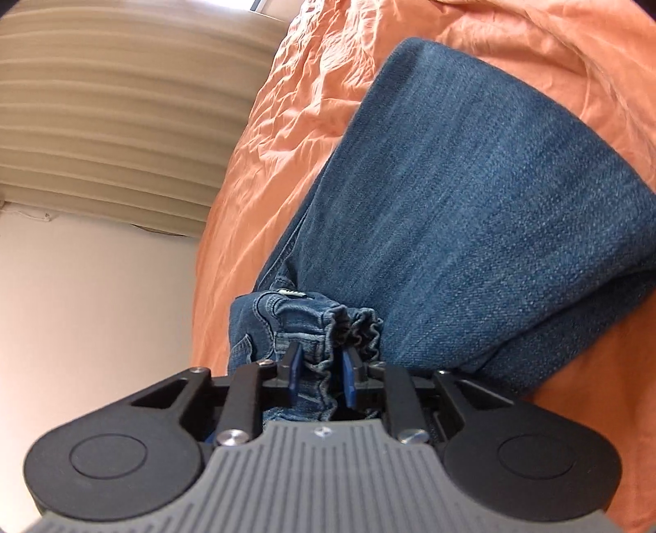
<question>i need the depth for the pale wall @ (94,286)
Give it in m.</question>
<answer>about 1.33 m</answer>
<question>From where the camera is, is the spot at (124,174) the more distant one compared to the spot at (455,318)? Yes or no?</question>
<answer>yes</answer>
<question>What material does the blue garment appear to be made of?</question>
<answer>Denim</answer>
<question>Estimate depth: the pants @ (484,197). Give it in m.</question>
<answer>about 0.11 m</answer>
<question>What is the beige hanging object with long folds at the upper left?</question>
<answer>It looks like a curtain.</answer>
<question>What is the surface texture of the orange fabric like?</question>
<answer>The orange fabric is wrinkled and creased.</answer>
